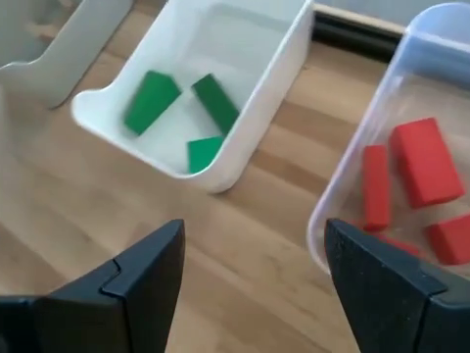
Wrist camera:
**Question:** What is the fingertip distance to the small red wooden block at pixel (375,152), in cm? Tell me briefly.
**Answer:** I estimate 16.8 centimetres.

**Question:** What is the depth gap between the gripper fingertips and the green block at pixel (158,92), along the approach direction only, in cm? Tell me briefly.
**Answer:** It's 22.2 centimetres.

**Question:** lateral delta fingertips to the green block at pixel (158,92)
I need it in cm. Tell me briefly.
**Answer:** It comes to 8.0 centimetres to the left.

